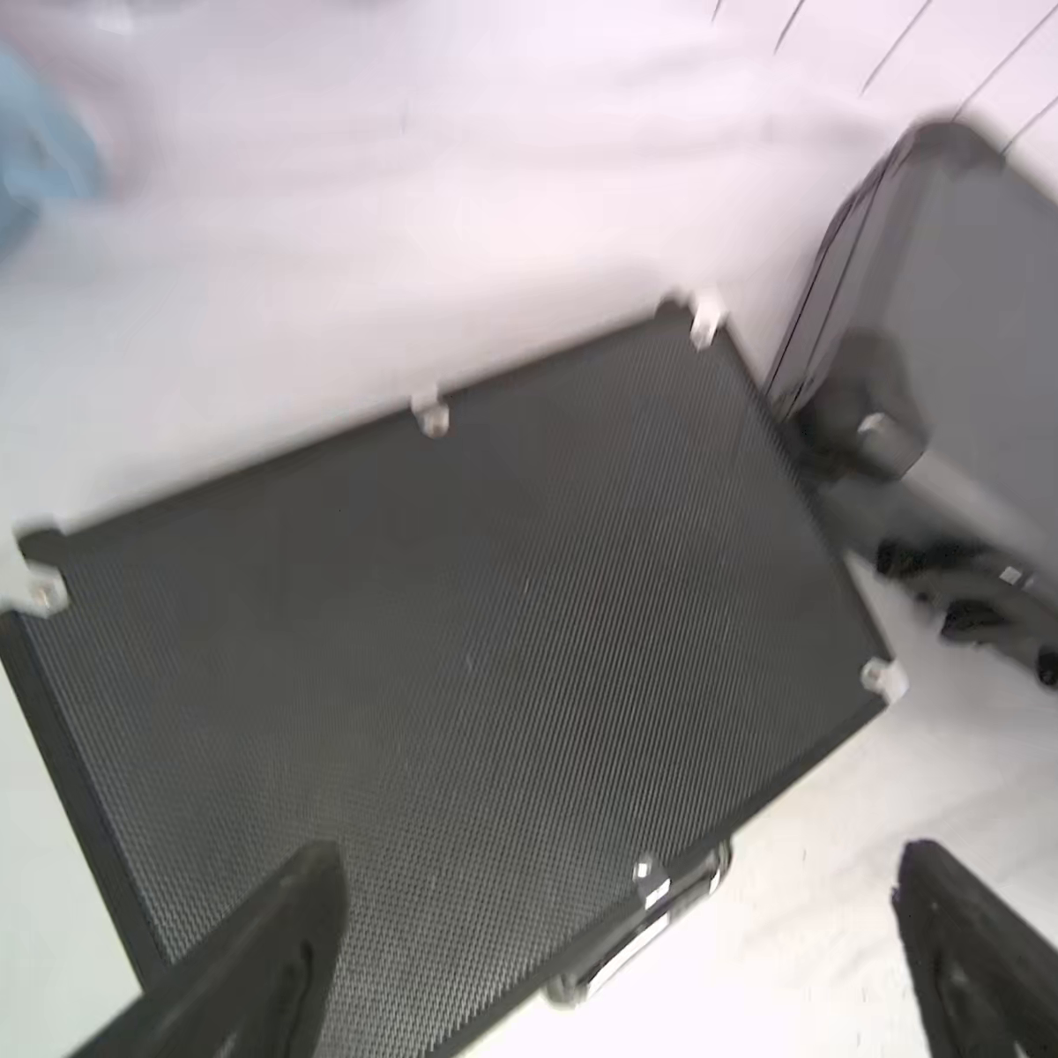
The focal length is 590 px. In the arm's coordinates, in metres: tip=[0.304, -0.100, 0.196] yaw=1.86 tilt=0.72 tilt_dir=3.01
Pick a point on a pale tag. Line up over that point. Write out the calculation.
Pale tag: pixel (1013, 575)
Where the gripper would land: (478, 748)
Error right in the image ≈ 0.241 m
Error up in the image ≈ 0.061 m
Image right, in the arm's axes = (cos(yaw), sin(yaw)) = (cos(1.86), sin(1.86)) = (-0.285, 0.958)
Image up, in the arm's axes = (-sin(yaw), cos(yaw)) = (-0.958, -0.285)
Move = error right × image right + error up × image up = 0.241 × (-0.285, 0.958) + 0.061 × (-0.958, -0.285) = (-0.127, 0.213) m
Target = tip + move = (0.304, -0.100) + (-0.127, 0.213) = (0.177, 0.113) m
Distance to move = √((-0.127)² + 0.213²) = 0.248 m
Lined up before moving (within 0.02 m)? 0.248 ≥ 0.02, so no
